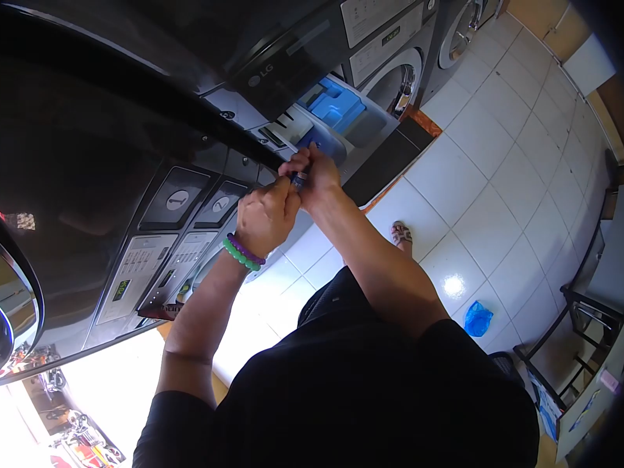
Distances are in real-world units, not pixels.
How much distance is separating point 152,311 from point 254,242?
405mm

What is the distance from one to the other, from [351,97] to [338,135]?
0.263 ft

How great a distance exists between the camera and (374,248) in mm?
312

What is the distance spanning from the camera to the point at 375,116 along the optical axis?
398 mm

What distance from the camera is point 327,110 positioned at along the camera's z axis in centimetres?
39.3

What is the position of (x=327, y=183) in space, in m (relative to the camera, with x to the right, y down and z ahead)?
(0.022, -0.067, 0.317)

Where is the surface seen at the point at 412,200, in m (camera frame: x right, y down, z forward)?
(0.538, -0.174, 1.189)

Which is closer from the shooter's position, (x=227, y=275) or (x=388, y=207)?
(x=227, y=275)

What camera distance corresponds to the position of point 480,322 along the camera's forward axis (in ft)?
3.577

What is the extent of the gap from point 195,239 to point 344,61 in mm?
441

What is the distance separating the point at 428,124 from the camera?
45.87 inches

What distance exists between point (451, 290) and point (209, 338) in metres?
1.294

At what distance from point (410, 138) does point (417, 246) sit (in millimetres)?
987

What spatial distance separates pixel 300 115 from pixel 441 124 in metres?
1.135

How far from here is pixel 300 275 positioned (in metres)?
1.347

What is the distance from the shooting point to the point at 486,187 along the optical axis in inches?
43.10

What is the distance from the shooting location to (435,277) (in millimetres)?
1188

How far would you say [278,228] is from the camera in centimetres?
30.5

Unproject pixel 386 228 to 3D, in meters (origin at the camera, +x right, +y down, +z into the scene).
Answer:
(0.401, -0.028, 1.252)
